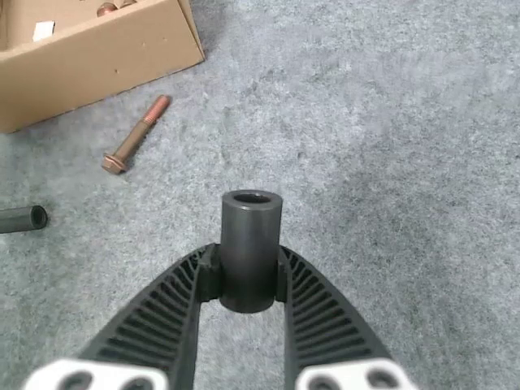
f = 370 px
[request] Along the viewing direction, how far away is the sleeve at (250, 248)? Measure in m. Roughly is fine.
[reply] roughly 0.12 m
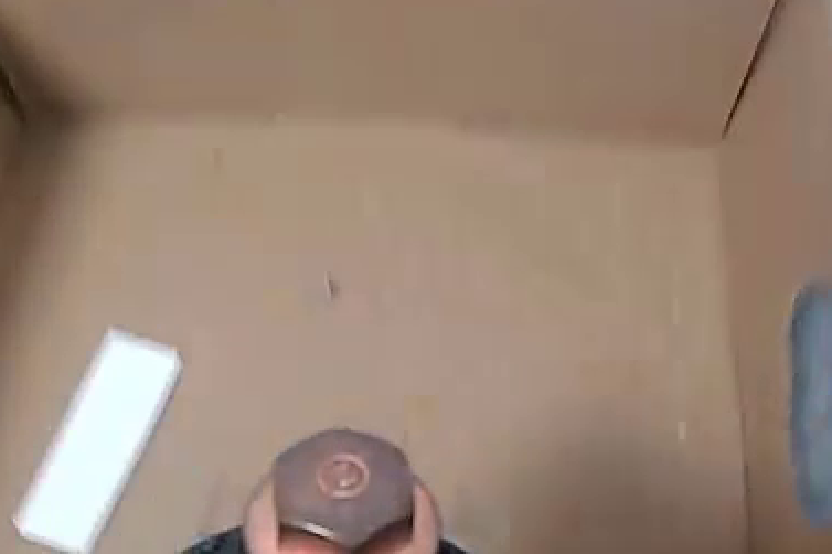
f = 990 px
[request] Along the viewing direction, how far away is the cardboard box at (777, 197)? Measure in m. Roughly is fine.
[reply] roughly 0.22 m
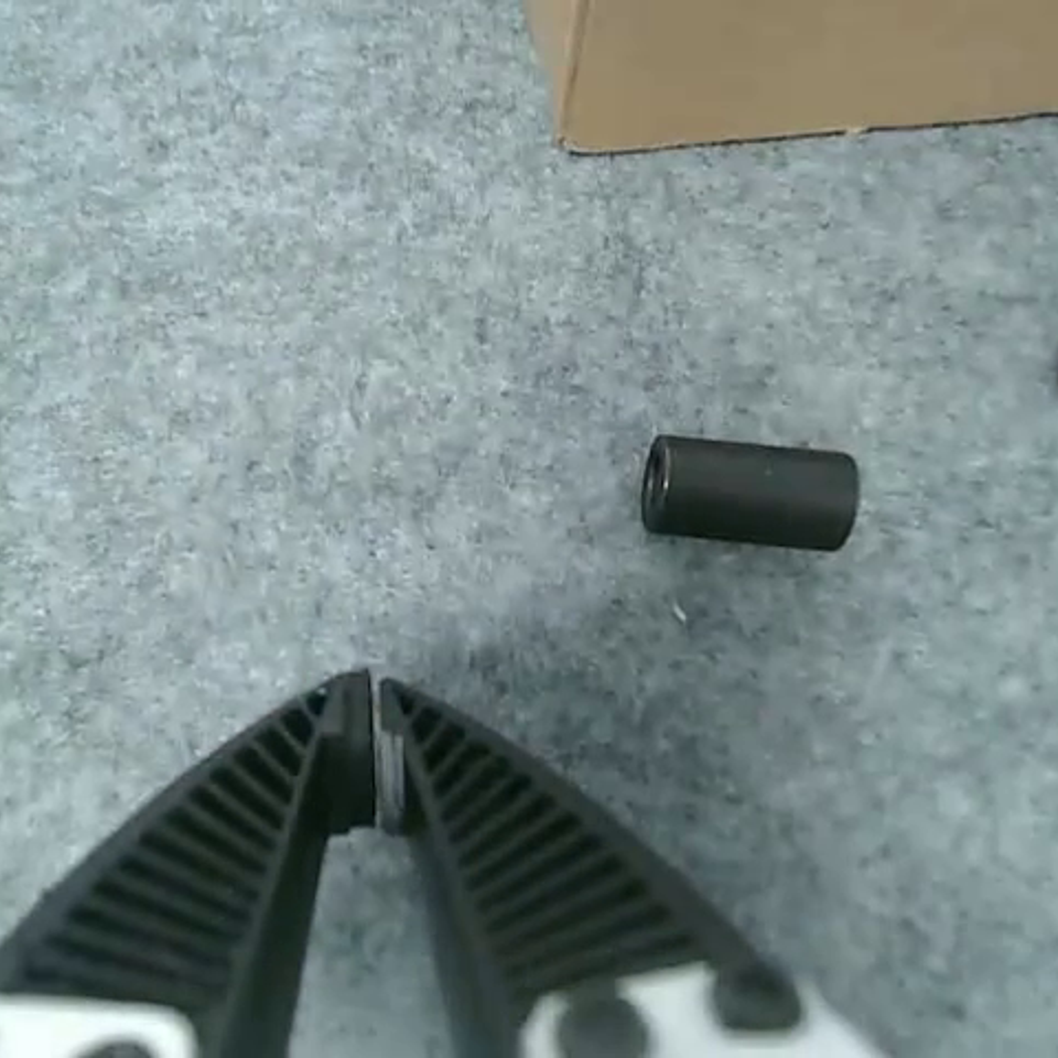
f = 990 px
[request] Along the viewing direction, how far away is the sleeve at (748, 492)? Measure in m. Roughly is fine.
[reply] roughly 0.17 m
